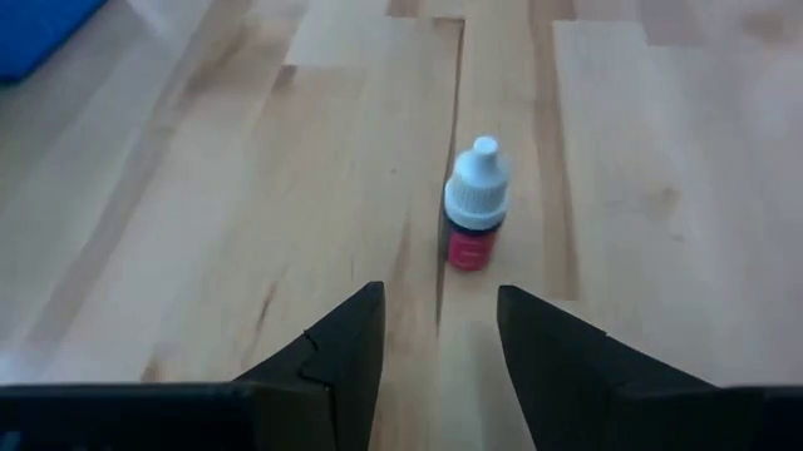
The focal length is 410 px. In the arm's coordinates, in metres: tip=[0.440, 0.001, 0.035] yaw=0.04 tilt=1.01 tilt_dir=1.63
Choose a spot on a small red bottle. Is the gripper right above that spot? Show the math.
Small red bottle: at (477, 206)
Spot straight below the gripper: (440, 330)
Error right in the image: about 0.010 m
Error up in the image: about 0.020 m
Image right, in the arm's axes = (cos(yaw), sin(yaw)) = (cos(0.04), sin(0.04)) = (0.999, 0.040)
Image up, in the arm's axes = (-sin(yaw), cos(yaw)) = (-0.040, 0.999)
Move = error right * image right + error up * image up = 0.010 * (0.999, 0.040) + 0.020 * (-0.040, 0.999) = (0.009, 0.020) m
Goal = tip + move = (0.440, 0.001) + (0.009, 0.020) = (0.449, 0.021) m
Length of the move = sqrt(0.009^2 + 0.020^2) = 0.022 m
Lined up (within 0.02 m)? 0.022 >= 0.02, so no
